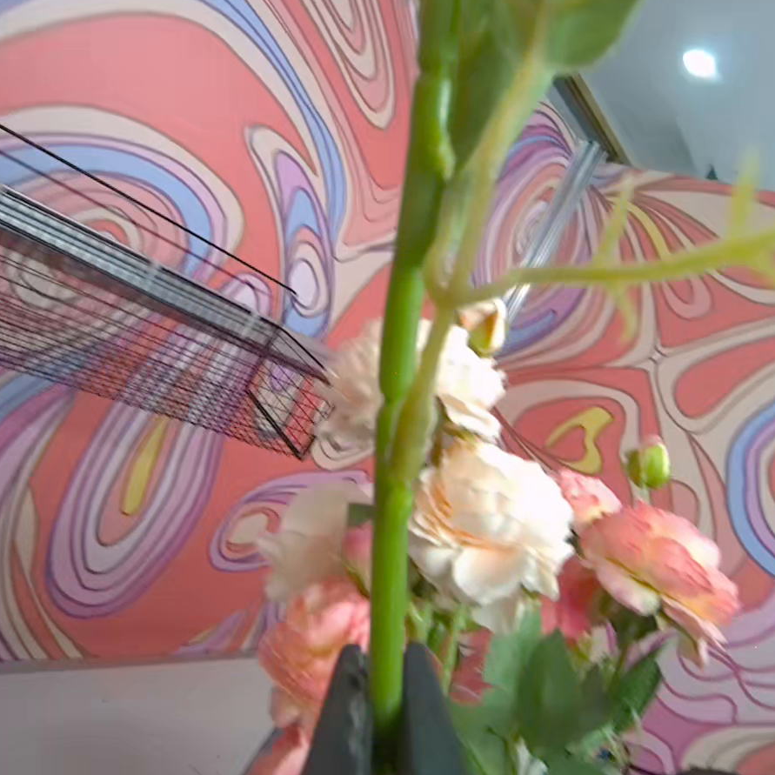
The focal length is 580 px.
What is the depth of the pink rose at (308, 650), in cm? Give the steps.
Physical size ≈ 5.8 cm
Opposite edges: (271, 706), (353, 583)
Size in pixels = √((353 - 271)² + (706 - 583)²) = 148 px
Depth = focal length · physical size / size in pixels = 580 · 5.8 / 148 = 22.7 cm
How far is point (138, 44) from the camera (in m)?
0.563
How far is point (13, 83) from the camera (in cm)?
51.2
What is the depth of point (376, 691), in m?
0.081
